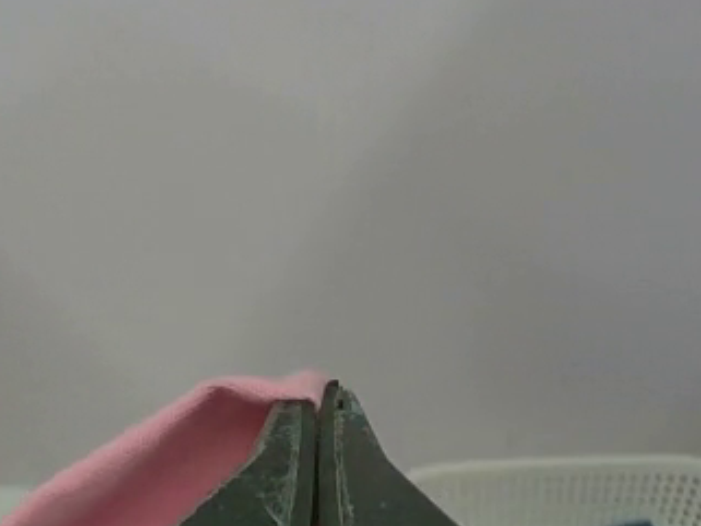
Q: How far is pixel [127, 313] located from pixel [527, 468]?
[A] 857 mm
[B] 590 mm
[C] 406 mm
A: [C] 406 mm
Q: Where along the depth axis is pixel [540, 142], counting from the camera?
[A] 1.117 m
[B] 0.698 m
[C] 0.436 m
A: [B] 0.698 m
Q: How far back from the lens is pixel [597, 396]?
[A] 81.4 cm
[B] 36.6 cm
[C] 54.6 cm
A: [A] 81.4 cm
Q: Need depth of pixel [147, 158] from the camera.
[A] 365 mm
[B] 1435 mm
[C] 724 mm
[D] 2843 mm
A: [C] 724 mm
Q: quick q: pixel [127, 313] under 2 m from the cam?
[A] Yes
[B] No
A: [A] Yes
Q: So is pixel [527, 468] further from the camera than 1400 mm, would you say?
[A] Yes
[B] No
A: [B] No
